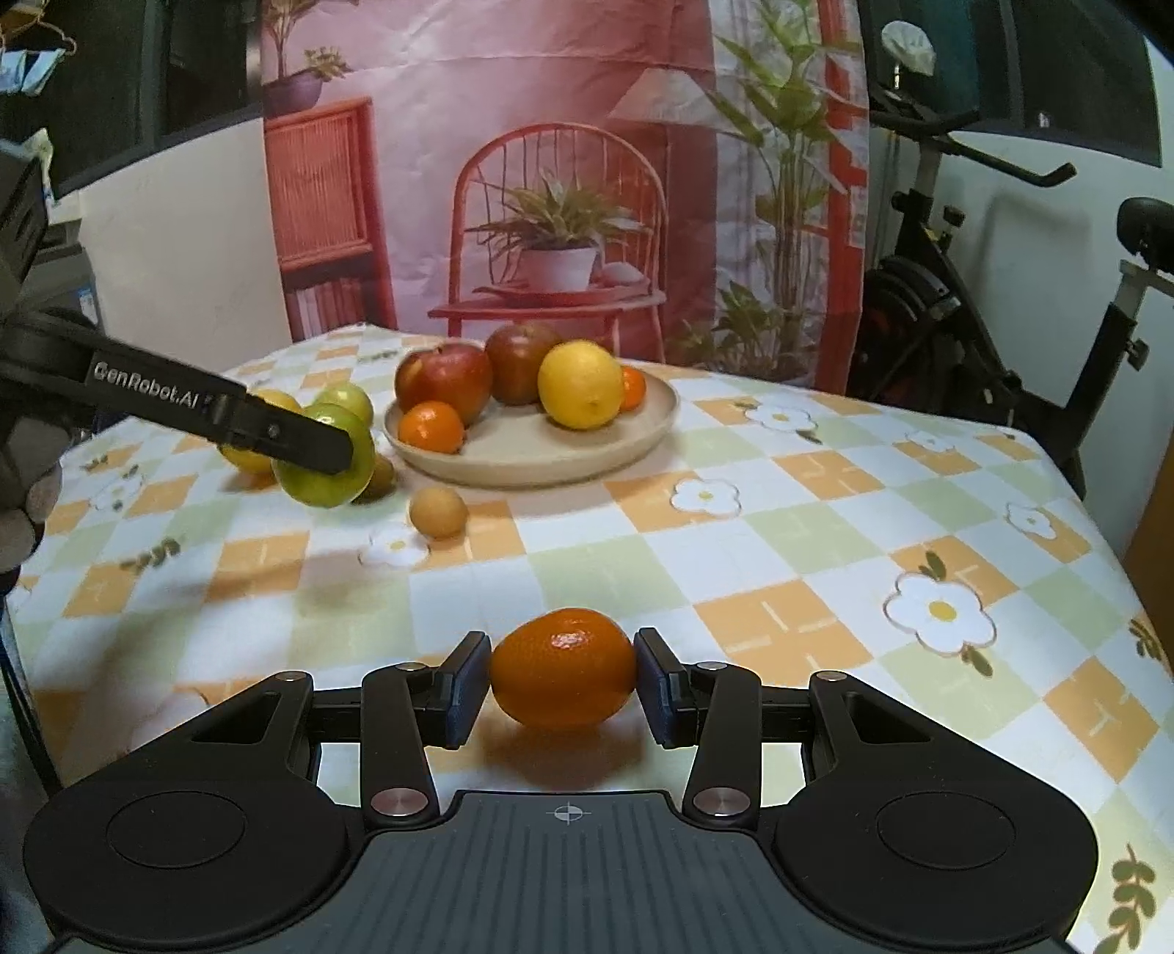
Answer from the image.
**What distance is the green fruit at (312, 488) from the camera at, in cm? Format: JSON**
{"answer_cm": 20.9}

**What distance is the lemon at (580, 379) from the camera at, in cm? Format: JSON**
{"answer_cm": 32.7}

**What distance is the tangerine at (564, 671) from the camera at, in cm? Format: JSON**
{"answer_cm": 12.8}

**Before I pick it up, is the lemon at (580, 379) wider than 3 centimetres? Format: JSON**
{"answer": true}

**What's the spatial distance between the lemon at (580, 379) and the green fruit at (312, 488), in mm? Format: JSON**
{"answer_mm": 179}

